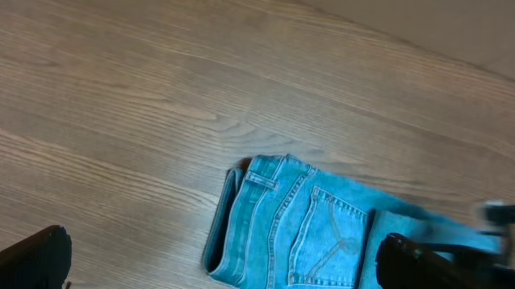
fingers to the denim forward along the gripper's axis: 30.4 centimetres
measured fingertip distance to the back pocket: 44.3 centimetres
required lateral move for the denim: right
